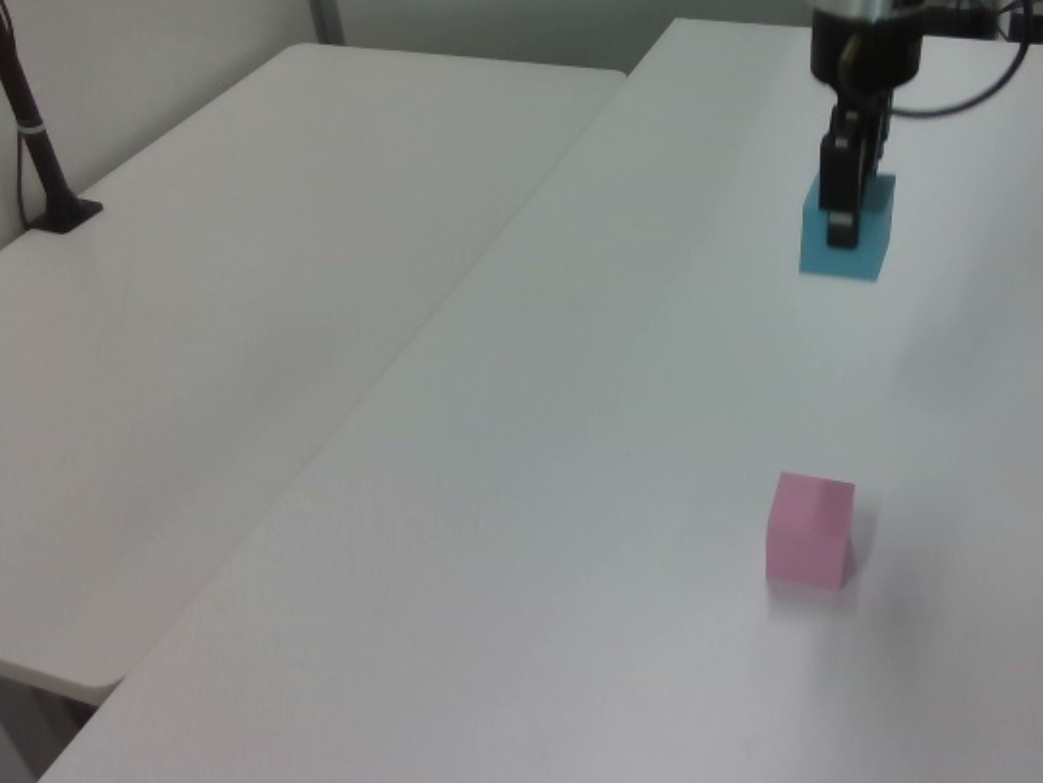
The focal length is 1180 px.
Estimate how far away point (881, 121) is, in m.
0.836
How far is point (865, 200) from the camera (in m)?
0.933
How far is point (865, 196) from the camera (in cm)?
93.1
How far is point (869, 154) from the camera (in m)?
0.844
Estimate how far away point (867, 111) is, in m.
0.821
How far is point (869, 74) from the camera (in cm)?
80.3
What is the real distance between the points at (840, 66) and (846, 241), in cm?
13.8
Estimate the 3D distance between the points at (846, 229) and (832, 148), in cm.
8.2
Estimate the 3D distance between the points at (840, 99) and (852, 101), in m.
0.008
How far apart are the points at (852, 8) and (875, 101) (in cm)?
8.9
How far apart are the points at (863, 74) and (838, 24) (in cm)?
3.8
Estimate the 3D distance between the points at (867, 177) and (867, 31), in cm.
15.8
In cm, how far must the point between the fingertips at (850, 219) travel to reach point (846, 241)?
3.5
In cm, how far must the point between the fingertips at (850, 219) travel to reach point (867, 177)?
3.8
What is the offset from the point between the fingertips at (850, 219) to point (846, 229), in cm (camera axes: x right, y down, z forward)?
-1.2, 1.1, -4.2
